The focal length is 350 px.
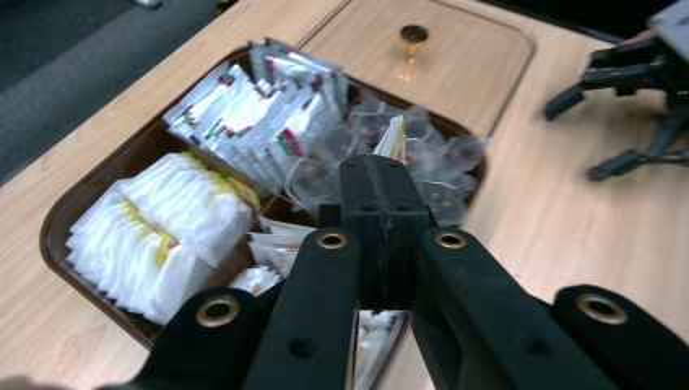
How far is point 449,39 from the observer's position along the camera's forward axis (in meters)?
0.434

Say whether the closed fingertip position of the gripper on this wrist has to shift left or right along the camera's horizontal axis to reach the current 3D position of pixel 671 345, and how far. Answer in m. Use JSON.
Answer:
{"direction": "right", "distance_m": 0.039}

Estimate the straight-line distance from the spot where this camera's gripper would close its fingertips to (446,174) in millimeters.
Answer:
164

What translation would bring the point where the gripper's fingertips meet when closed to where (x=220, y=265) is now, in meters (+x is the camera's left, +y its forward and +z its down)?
(0.095, 0.128, 0.046)

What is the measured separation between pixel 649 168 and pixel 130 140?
47.1cm

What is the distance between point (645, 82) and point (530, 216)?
155 millimetres

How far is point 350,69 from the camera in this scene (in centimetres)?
40.8

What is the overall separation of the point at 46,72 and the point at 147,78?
143.7cm

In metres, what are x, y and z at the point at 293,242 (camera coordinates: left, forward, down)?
(0.036, 0.248, 0.033)

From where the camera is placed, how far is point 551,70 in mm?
408

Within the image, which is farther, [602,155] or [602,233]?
[602,155]

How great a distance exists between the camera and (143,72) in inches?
55.44

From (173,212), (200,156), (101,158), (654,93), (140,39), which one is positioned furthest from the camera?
(140,39)

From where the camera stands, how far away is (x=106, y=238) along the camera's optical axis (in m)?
0.260

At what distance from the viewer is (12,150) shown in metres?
1.215

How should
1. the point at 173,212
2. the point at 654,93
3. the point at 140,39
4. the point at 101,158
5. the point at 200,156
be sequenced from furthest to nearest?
the point at 140,39 → the point at 654,93 → the point at 101,158 → the point at 200,156 → the point at 173,212

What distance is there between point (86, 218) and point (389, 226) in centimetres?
27.4

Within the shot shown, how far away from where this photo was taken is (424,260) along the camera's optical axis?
0.253 ft

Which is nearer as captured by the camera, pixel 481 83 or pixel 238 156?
pixel 238 156

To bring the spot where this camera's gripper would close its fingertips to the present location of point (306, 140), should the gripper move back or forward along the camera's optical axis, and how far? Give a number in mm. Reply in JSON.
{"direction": "forward", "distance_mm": 175}

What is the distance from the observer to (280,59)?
12.21 inches

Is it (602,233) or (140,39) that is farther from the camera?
(140,39)

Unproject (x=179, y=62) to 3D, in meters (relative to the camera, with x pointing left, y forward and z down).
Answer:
(0.197, 0.418, -0.158)

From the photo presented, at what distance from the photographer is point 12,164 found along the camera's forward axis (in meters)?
1.187

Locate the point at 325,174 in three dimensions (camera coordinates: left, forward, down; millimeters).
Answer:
(14, 257, -15)

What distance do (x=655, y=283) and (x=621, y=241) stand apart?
0.039m

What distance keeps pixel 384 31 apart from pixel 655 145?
0.306 metres
